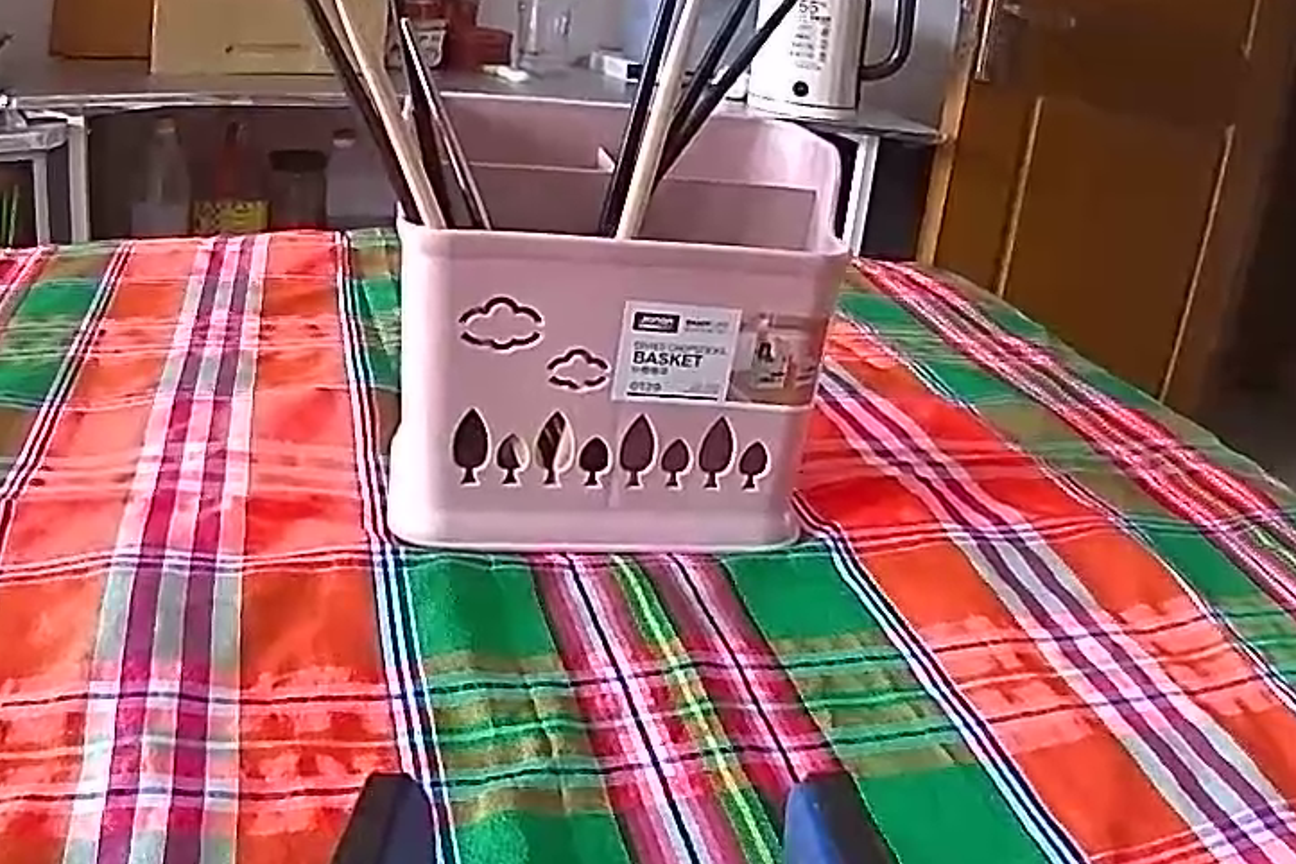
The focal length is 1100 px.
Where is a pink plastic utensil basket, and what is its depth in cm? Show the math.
Pixel: (596, 389)
Edges: (402, 320), (824, 338)
Apparent size = √((824 - 402)² + (338 - 320)²) = 422 px
Actual size ≈ 13.9 cm
Depth = focal length · actual size / apparent size = 1100 · 13.9 / 422 = 36.2 cm
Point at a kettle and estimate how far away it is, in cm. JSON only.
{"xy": [814, 67], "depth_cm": 131.4}
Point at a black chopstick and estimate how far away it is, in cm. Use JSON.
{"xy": [646, 99], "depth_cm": 35.7}
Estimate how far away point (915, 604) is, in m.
0.370
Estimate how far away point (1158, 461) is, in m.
0.505
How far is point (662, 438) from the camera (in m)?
0.372
